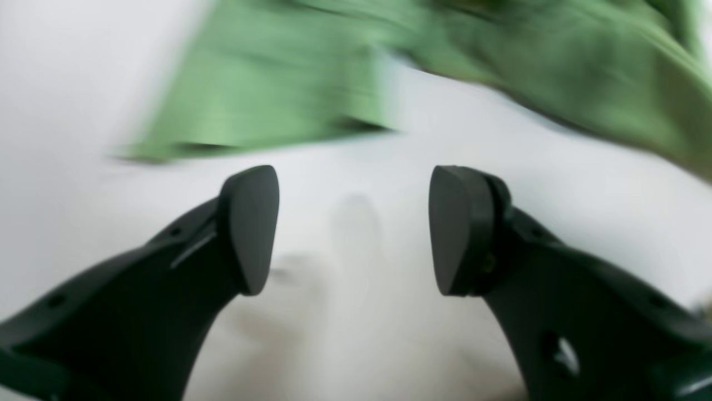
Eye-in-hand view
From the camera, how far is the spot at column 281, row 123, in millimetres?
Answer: Around 189 mm
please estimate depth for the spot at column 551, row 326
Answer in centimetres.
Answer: Around 6.6 cm
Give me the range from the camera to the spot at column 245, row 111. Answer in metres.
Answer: Around 0.188 m
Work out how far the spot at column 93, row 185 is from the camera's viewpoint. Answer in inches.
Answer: Around 6.8 in
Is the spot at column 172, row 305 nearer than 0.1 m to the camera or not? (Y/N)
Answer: Y
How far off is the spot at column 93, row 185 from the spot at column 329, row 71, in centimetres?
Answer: Around 15.5 cm
